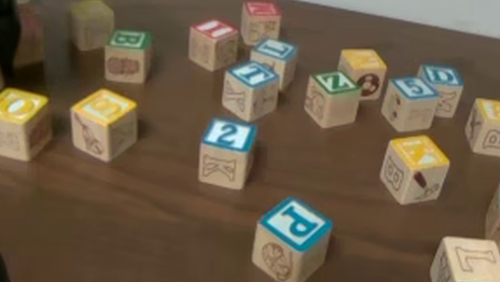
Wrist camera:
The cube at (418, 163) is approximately 4 cm in width.
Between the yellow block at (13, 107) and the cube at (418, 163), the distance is 25 cm.
